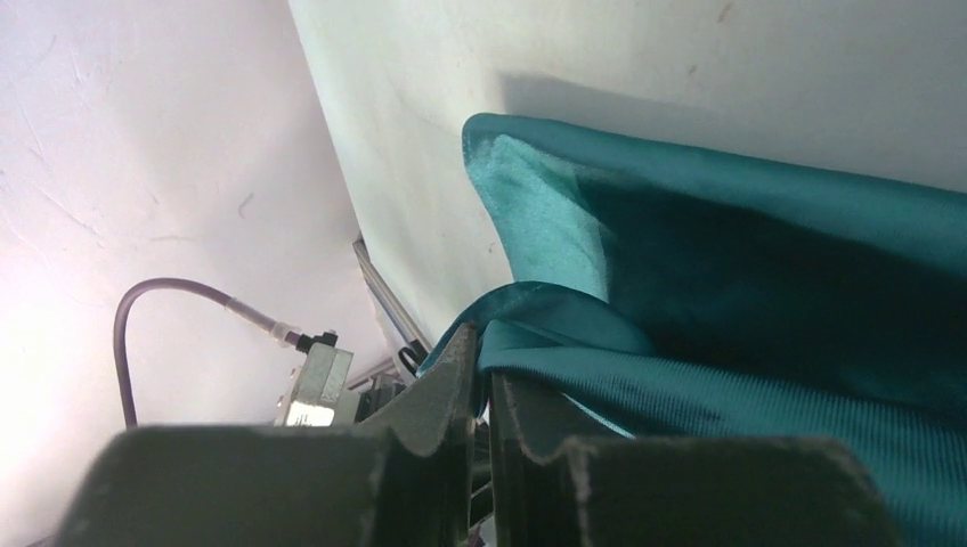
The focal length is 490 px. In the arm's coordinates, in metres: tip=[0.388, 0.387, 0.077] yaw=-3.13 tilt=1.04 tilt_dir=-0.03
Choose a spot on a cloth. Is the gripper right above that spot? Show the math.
Cloth: at (733, 302)
Going straight down, the gripper lands at: (533, 304)
Error right in the picture ~ 0.039 m
Error up in the picture ~ 0.021 m
Picture right, in the arm's axes = (cos(yaw), sin(yaw)) = (cos(-3.13), sin(-3.13)) = (-1.000, -0.012)
Picture up, in the arm's axes = (-sin(yaw), cos(yaw)) = (0.012, -1.000)
Move = error right * picture right + error up * picture up = 0.039 * (-1.000, -0.012) + 0.021 * (0.012, -1.000) = (-0.039, -0.021) m
Target = tip + move = (0.388, 0.387) + (-0.039, -0.021) = (0.349, 0.366) m
Length of the move = sqrt((-0.039)**2 + (-0.021)**2) = 0.044 m
Lined up (within 0.02 m)? 0.044 >= 0.02, so no
